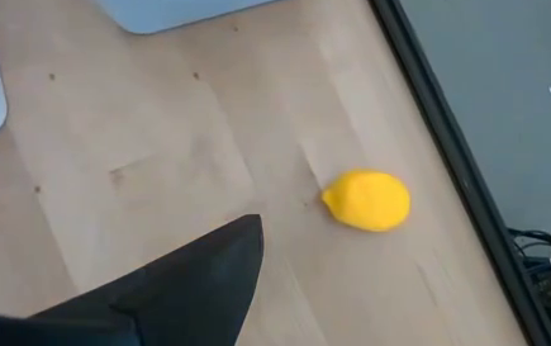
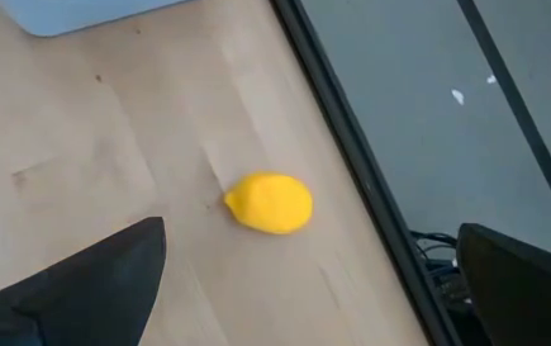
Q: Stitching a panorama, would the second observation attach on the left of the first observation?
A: no
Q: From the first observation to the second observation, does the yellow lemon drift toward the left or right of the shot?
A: left
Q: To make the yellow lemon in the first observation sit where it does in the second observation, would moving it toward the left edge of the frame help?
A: yes
